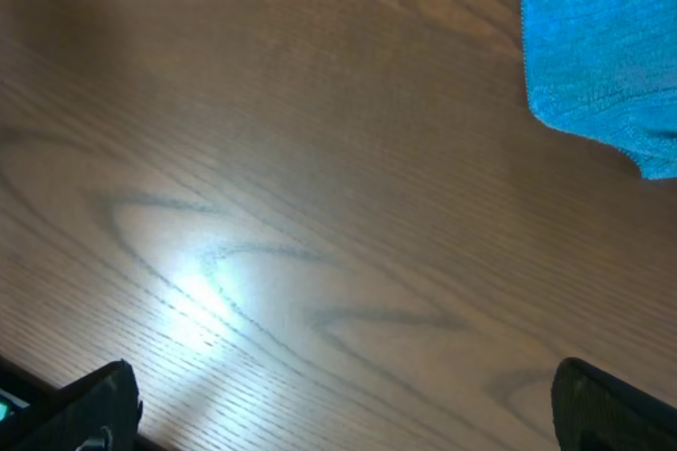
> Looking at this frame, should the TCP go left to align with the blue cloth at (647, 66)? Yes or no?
No
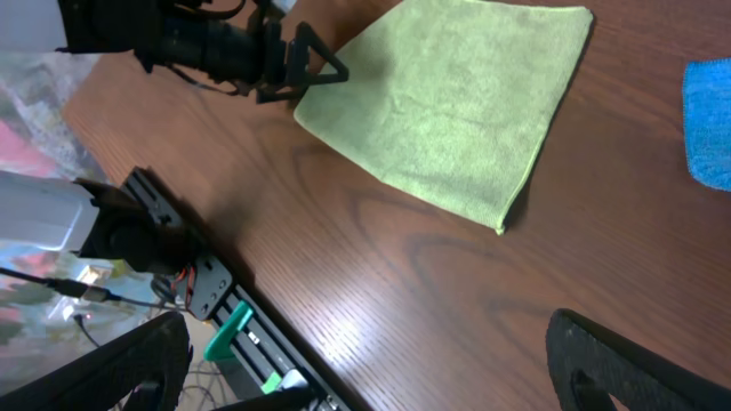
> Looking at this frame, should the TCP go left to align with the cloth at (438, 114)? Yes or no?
No
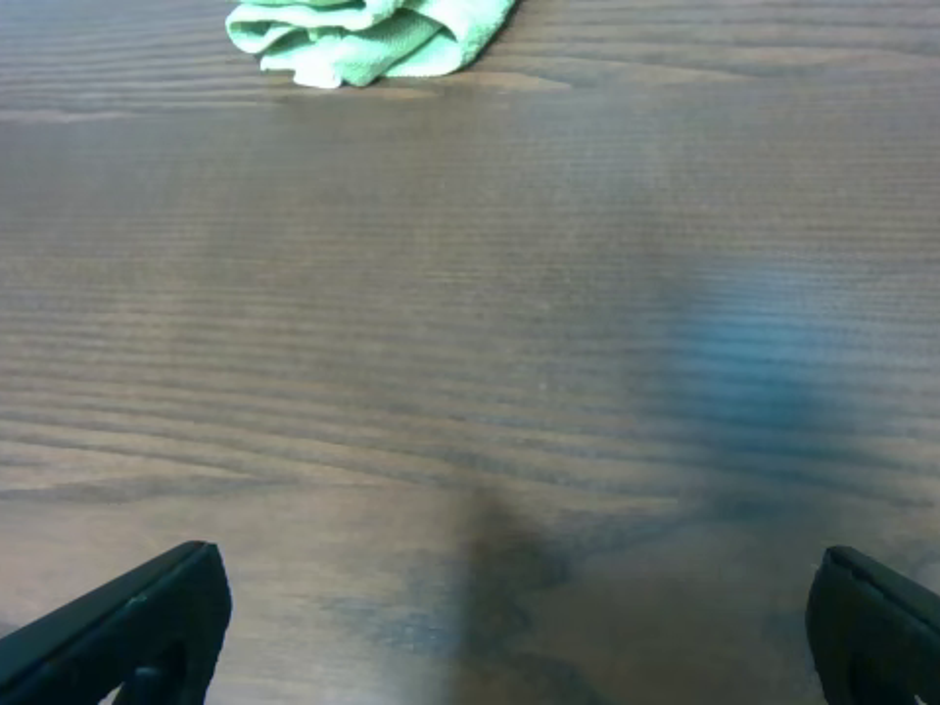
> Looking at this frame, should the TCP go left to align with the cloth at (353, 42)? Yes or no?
Yes
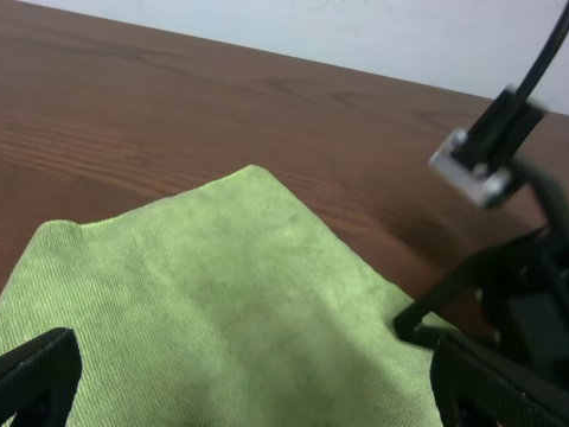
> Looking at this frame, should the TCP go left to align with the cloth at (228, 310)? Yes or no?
Yes
